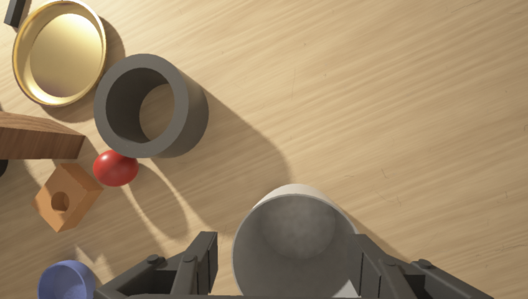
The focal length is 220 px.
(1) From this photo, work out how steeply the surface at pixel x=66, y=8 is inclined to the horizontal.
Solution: 25°
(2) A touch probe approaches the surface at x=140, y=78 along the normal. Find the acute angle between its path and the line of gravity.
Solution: 90°
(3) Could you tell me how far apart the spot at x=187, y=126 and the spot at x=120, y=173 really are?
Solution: 92 millimeters
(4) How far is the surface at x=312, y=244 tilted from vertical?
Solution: 90°
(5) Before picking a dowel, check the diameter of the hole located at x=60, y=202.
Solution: 26 millimeters
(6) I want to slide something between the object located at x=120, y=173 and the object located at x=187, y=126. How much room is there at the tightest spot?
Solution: 5 millimeters
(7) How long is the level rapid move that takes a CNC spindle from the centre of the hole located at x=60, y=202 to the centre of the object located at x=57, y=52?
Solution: 187 millimeters
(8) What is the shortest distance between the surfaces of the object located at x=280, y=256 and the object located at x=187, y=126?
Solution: 99 millimeters
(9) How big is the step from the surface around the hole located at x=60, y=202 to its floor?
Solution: 15 millimeters
